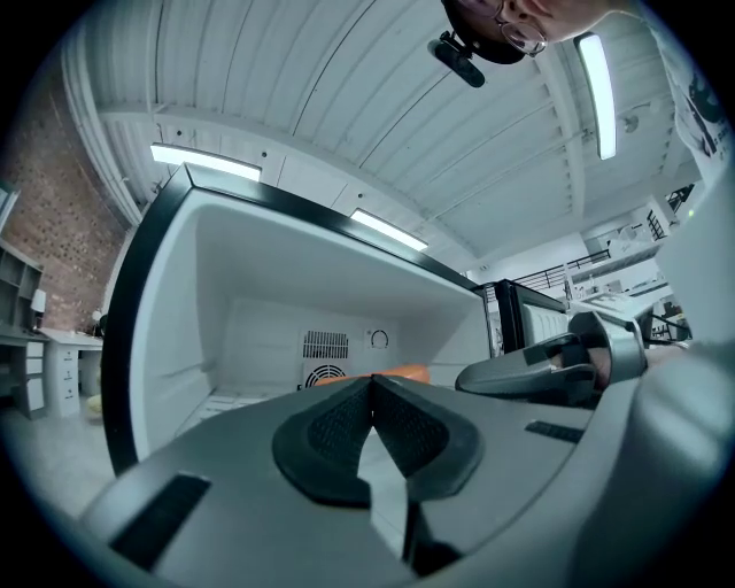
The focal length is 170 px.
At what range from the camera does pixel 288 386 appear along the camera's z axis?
9.59 inches

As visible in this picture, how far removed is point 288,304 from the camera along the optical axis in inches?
10.59

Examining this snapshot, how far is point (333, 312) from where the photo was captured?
31.9 centimetres

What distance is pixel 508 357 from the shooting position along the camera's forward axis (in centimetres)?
10.7

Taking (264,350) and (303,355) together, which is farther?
(303,355)

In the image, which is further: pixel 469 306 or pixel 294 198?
pixel 469 306

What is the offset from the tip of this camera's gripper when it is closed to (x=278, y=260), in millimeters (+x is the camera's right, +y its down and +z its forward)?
(-87, -83, 32)

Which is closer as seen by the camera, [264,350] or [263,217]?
[263,217]

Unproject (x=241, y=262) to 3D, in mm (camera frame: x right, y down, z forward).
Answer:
(-116, -29, 139)

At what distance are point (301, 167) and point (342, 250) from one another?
191.1 centimetres

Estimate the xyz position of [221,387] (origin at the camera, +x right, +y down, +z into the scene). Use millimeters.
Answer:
(-202, 129, 179)

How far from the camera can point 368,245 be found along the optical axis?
140mm

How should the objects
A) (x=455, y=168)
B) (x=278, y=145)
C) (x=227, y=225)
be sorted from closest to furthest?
(x=227, y=225), (x=278, y=145), (x=455, y=168)

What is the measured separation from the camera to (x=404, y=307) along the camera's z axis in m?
0.286

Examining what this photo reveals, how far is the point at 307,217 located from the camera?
0.370 feet

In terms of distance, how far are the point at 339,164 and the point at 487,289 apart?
5.384ft

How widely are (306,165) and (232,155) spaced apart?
772mm

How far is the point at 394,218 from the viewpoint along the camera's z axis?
220.3cm

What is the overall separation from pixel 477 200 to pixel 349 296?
92.40 inches

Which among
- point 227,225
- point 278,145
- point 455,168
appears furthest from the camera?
point 455,168

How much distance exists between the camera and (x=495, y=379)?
0.097m

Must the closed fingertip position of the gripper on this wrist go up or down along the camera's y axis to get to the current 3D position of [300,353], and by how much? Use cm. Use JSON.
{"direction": "down", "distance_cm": 4.5}

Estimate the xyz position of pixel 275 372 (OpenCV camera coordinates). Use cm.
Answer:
(-14.4, 12.2, 23.8)

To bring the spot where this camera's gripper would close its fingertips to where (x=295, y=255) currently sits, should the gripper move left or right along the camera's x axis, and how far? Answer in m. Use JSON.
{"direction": "left", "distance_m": 0.068}

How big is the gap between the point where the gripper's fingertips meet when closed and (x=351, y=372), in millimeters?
228

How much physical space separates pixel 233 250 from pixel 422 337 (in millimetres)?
329

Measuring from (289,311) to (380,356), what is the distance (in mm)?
205
